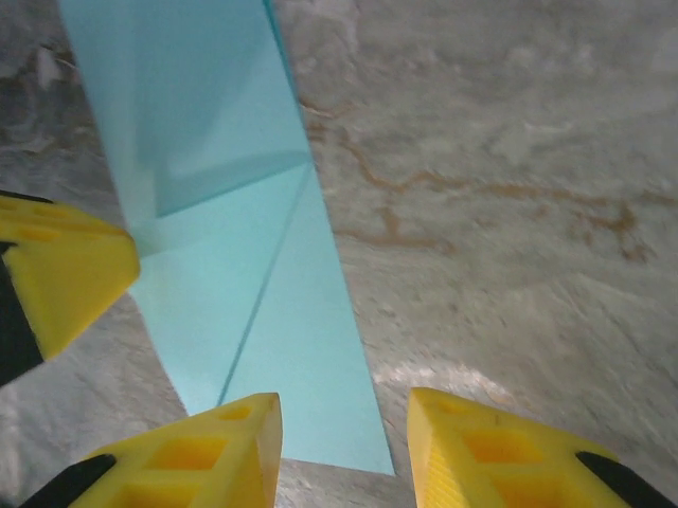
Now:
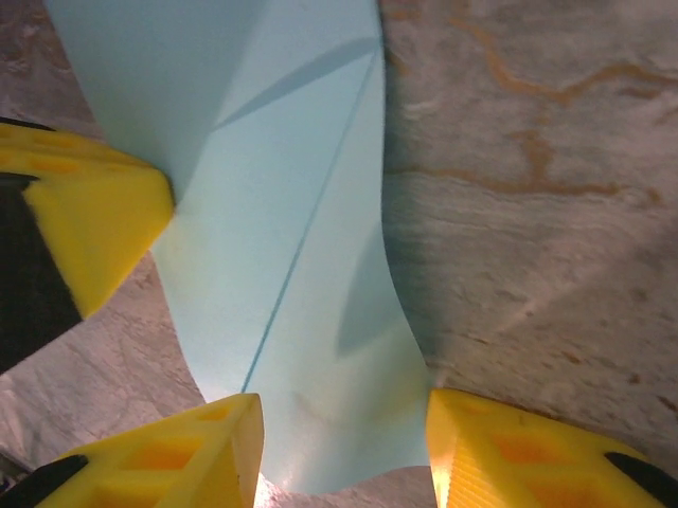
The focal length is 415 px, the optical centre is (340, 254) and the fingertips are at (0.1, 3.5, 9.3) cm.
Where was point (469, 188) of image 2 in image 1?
[357, 242]
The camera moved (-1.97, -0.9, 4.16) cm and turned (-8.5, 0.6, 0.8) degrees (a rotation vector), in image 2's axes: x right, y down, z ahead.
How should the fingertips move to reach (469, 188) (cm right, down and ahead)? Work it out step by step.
Match in image 1: (357, 242)
Lens distortion: small
With the camera's turn undone = (357, 242) rotated by (8.5, -0.6, -0.8) degrees = (352, 179)
Shift in x = 352 - 469 = -117 px
Pixels from centre = 352 - 340 = 12 px
Depth = (focal length × move right - pixels from centre × move ahead) / shift = (415 × (-1.97) - 12 × 4.16) / (-117) = (-817.55 - 49.92) / (-117) = -867.47 / (-117) = 7.4 cm
Right of the camera = (x - centre x) × depth / focal length = (469 - 340) × 7.4 / 415 = 2.3 cm
Down from the camera = (y - centre y) × depth / focal length = (188 - 254) × 7.4 / 415 = -1.2 cm
Offset = (right, down, depth) - fingertips = (2.3, -1.2, 7.4) - (0.1, 3.5, 9.3) = (2.2, -4.7, -1.9) cm
Would closing now pinch that exact spot? no
